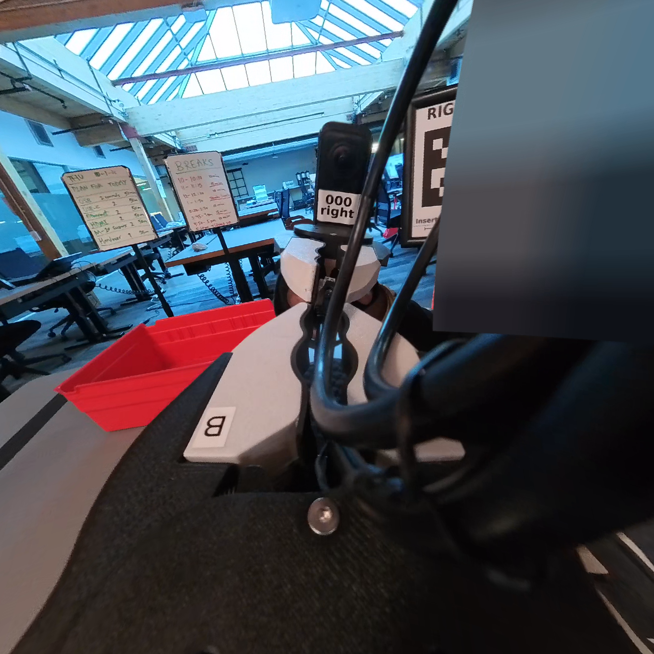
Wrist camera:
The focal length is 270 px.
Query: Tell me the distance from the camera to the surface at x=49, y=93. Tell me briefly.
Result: Depth: 444.6 cm.
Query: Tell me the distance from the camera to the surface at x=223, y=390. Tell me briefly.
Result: Depth: 8.0 cm.
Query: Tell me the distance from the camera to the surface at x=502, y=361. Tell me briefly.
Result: Depth: 4.2 cm.
